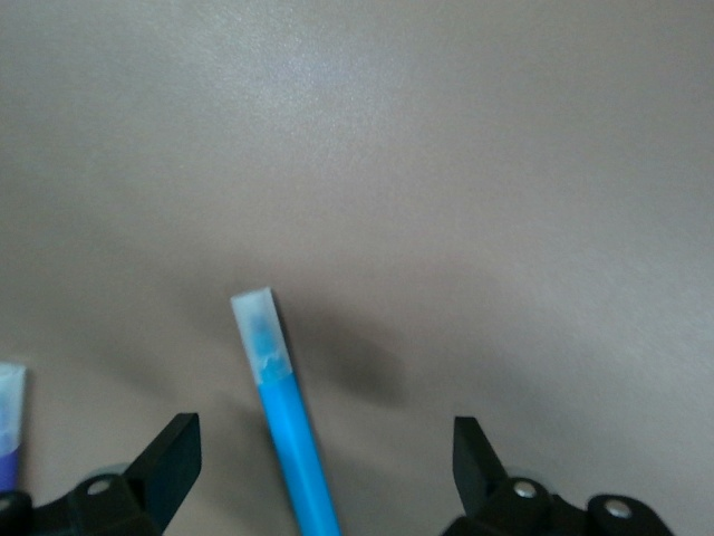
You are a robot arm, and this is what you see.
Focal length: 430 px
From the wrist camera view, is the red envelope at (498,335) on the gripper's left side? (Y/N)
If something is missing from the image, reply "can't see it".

can't see it

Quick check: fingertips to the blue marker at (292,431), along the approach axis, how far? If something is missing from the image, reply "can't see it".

0.7 centimeters.

